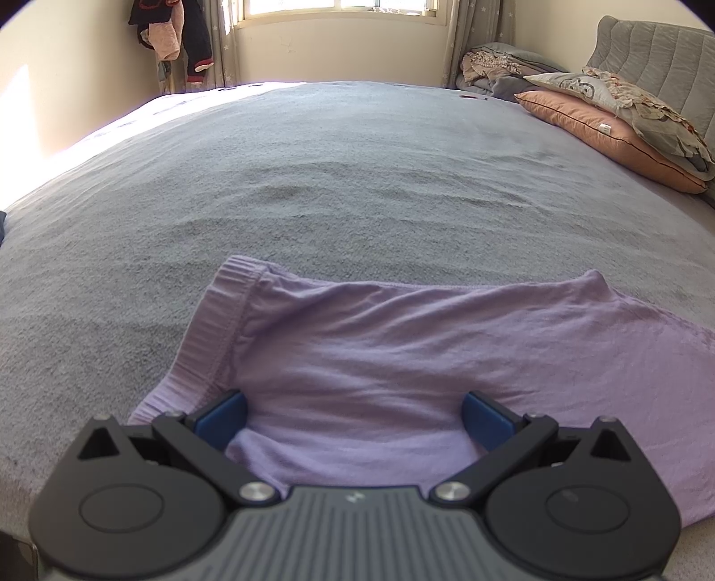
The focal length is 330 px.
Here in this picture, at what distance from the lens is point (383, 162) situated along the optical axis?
1.190 feet

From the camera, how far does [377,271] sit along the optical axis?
0.213 m

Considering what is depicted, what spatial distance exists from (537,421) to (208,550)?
0.288 feet

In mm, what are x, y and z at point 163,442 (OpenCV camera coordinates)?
(-52, 35, 75)

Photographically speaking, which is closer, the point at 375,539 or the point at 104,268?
the point at 375,539

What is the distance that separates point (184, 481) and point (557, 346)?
0.603 ft

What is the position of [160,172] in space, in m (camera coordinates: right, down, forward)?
(-0.263, -0.192, 0.367)

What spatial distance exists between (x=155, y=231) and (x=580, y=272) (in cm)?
36.2

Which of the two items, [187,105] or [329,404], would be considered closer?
[329,404]

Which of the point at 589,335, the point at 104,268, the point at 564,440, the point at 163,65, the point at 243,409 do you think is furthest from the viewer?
the point at 163,65

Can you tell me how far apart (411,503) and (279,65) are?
259.4 centimetres

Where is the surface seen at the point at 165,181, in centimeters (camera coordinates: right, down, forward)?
(-23.3, -16.4, 33.9)

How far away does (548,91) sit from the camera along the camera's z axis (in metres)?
0.809

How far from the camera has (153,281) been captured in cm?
20.1

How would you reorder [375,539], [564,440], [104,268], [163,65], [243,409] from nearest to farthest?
[375,539], [564,440], [243,409], [104,268], [163,65]

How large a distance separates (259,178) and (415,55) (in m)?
2.232

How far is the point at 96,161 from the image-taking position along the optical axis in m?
0.503

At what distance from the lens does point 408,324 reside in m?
0.171

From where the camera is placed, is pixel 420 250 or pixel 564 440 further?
pixel 420 250

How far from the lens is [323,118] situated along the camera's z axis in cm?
56.0

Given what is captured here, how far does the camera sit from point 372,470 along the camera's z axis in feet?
0.390

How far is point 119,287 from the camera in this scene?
0.645ft

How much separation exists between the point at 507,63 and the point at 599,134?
1.183 meters
